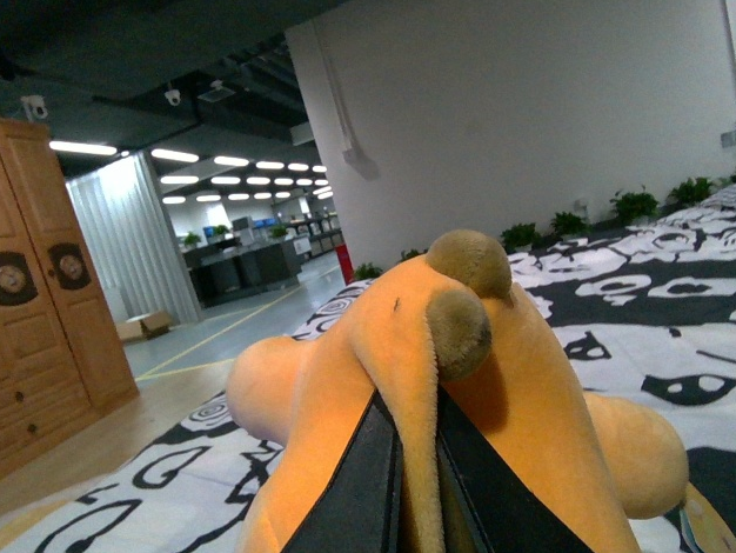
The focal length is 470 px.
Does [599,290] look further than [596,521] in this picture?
Yes

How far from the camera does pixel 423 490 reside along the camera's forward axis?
75mm

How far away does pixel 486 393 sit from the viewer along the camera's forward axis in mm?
107

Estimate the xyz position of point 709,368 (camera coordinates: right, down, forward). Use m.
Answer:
(0.342, 0.092, 0.464)

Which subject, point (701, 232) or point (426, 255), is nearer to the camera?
point (426, 255)

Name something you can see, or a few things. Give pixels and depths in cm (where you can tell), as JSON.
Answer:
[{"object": "orange-yellow plush animal", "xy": [508, 380], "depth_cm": 11.2}, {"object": "black-and-white bed cover", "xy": [649, 333], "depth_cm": 58.7}, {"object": "wooden wardrobe", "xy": [47, 299]}]

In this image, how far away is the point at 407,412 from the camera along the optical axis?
0.081 m

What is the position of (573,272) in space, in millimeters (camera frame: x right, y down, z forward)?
(449, -9, 1022)

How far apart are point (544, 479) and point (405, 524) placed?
1.59 inches

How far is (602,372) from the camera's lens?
52.2cm

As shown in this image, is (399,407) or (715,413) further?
(715,413)

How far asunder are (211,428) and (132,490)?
0.163 m

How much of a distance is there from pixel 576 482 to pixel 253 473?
0.474 meters

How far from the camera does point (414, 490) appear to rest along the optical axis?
7.5 cm

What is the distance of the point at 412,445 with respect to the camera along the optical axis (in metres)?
0.077

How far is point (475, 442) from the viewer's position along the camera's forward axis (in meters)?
0.075

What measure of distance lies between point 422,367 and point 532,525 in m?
0.032

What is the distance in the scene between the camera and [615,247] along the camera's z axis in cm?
114.0
